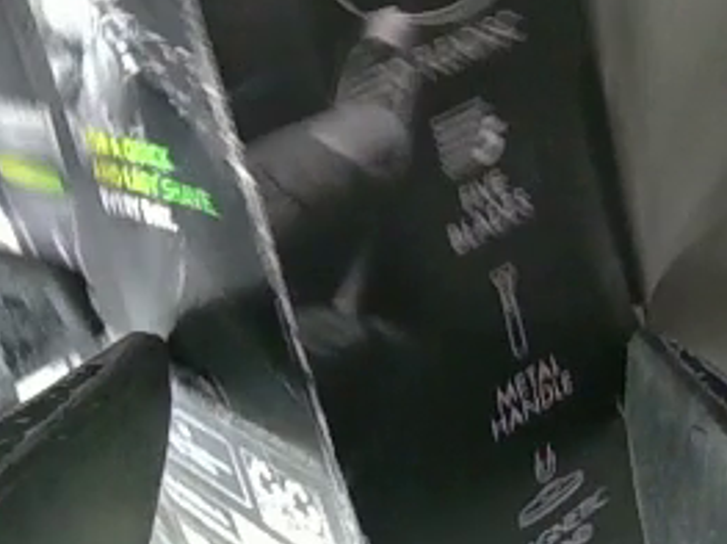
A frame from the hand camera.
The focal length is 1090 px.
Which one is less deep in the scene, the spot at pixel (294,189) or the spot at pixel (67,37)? The spot at pixel (294,189)
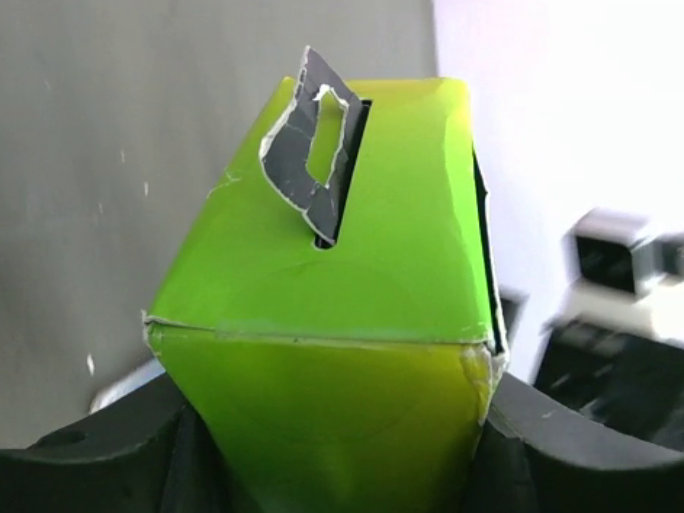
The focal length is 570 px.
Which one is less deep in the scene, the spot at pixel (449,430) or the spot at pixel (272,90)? The spot at pixel (449,430)
